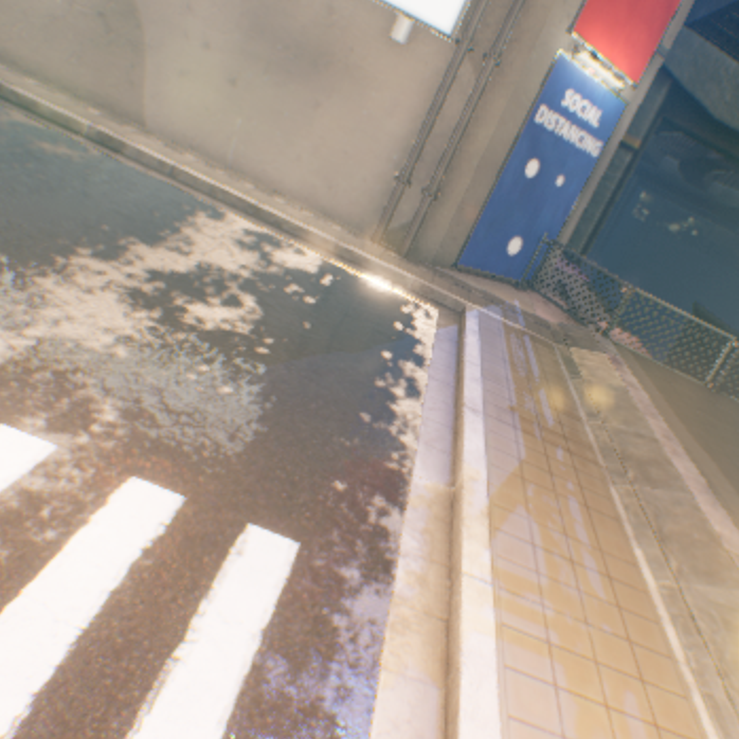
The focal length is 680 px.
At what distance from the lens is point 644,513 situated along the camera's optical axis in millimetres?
6359

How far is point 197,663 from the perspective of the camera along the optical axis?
11.3 feet

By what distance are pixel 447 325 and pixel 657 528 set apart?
4.99 m

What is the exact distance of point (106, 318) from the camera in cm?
618

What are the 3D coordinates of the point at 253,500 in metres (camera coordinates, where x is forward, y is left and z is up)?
(4.70, 0.72, -0.85)

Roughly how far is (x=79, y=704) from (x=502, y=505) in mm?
3332

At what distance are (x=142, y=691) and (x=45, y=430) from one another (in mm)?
1944

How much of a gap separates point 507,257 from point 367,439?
8772 mm

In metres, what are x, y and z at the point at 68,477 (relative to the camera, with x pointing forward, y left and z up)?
(4.27, 1.67, -0.60)

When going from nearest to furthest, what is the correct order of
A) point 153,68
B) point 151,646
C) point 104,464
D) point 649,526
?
point 151,646
point 104,464
point 649,526
point 153,68

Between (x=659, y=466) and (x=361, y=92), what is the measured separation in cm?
830

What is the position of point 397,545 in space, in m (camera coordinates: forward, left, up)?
(4.86, -0.23, -1.23)

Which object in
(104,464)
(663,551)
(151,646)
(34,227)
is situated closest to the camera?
(151,646)

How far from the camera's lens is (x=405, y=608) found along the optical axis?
4289 millimetres

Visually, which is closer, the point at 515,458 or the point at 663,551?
the point at 663,551

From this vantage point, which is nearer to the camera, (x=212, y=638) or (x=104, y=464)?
(x=212, y=638)

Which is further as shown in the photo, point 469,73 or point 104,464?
point 469,73

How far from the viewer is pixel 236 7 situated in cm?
1177

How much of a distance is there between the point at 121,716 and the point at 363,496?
2410 mm

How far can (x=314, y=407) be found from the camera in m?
6.22

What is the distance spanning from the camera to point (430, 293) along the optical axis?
11.2 meters

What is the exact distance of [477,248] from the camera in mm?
13157

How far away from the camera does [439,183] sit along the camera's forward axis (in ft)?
39.0
